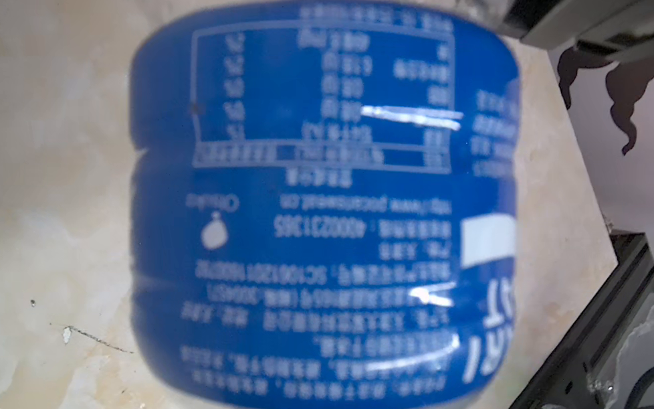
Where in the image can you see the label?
(321, 224)

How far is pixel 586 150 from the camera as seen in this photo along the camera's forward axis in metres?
0.595

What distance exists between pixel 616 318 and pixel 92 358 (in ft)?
1.736

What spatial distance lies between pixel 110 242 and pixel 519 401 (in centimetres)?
36.3

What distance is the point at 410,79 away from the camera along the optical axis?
0.063 m

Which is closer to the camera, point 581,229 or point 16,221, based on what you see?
point 16,221

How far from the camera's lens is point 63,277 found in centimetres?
21.6

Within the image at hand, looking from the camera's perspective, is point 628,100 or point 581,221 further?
point 628,100

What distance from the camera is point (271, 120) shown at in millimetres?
61

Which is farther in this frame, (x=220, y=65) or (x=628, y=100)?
(x=628, y=100)

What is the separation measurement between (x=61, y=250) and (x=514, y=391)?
0.377 metres

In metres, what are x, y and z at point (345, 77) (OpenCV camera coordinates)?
(0.002, -0.016, 0.061)

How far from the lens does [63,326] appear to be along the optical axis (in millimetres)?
213

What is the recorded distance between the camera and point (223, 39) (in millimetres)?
63

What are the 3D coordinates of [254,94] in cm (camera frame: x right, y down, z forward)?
(-1.0, -1.4, 6.2)

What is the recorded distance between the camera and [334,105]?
6.1cm

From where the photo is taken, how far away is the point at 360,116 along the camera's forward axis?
0.202 feet

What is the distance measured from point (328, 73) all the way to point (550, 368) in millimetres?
456
